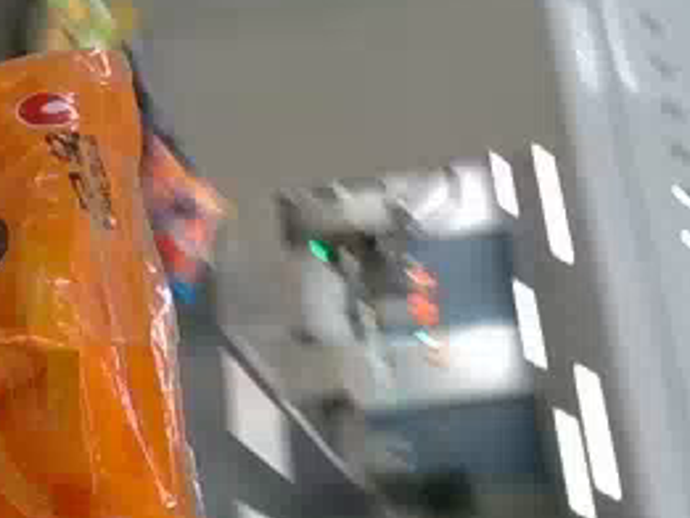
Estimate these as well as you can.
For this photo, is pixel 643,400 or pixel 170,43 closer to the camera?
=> Pixel 643,400
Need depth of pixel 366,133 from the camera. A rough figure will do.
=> 220 centimeters
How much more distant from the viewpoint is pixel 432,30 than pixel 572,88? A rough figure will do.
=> 155 centimeters
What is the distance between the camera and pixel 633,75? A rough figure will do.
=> 37 centimeters
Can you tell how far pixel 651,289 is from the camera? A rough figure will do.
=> 35 centimeters
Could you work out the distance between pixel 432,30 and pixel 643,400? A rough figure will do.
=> 164 centimeters
